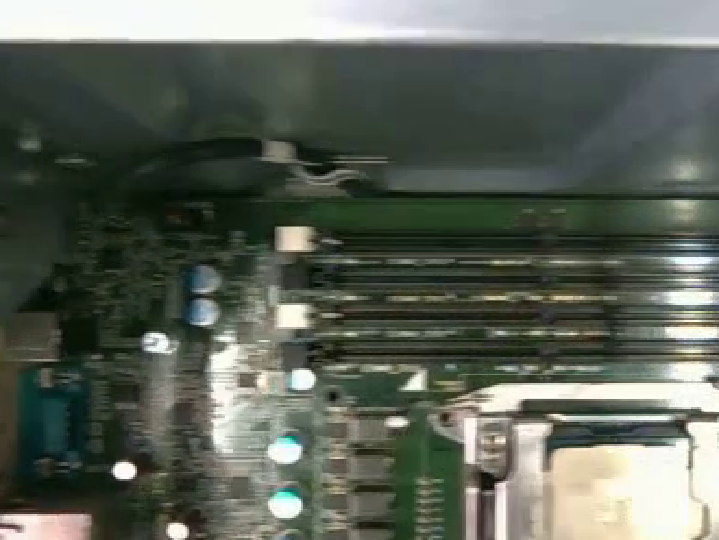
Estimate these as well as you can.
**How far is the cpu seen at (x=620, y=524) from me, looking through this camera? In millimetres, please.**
The camera is separated from the cpu seen at (x=620, y=524) by 197 millimetres.

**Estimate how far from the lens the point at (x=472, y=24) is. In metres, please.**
The z-distance from the camera to the point at (x=472, y=24) is 0.061 metres.

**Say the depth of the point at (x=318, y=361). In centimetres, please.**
The point at (x=318, y=361) has a depth from the camera of 20.1 centimetres.

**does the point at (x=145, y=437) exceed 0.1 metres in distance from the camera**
Yep.

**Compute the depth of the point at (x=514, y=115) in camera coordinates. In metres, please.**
The point at (x=514, y=115) sits 0.138 metres from the camera.

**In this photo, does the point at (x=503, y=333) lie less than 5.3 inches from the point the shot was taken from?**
Nope.

